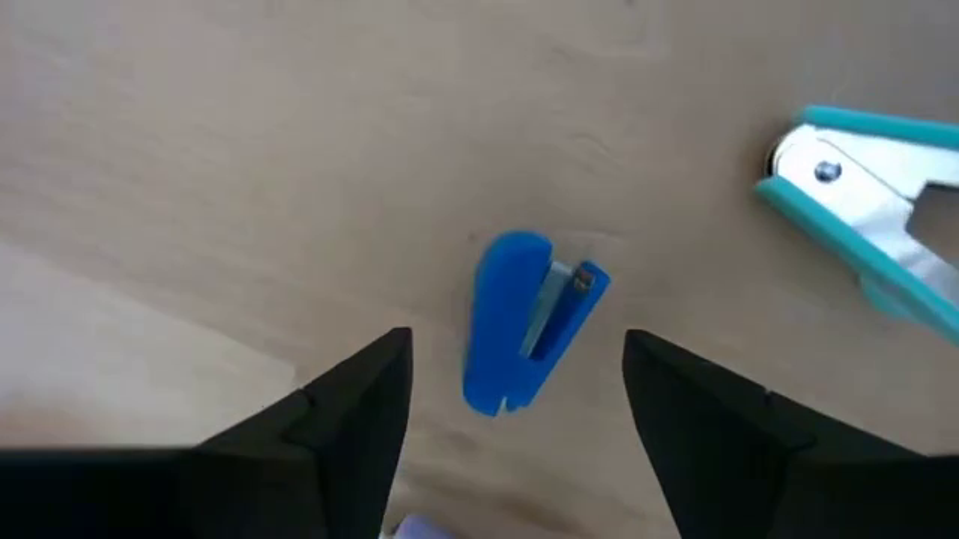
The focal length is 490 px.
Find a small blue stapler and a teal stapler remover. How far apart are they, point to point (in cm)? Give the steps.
Small blue stapler: pixel (516, 324), depth ≈ 10.2 cm
Teal stapler remover: pixel (868, 195), depth ≈ 9.7 cm
Offset in the image plane ≈ 7.5 cm
Depth offset = 10.2 − 9.7 = 0.5 cm
Distance = √(offset in the image plane² + depth offset²) = √(7.5² + 0.5²) = 7.5 cm
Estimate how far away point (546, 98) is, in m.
0.106
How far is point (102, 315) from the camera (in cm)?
11.6
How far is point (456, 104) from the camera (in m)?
0.107
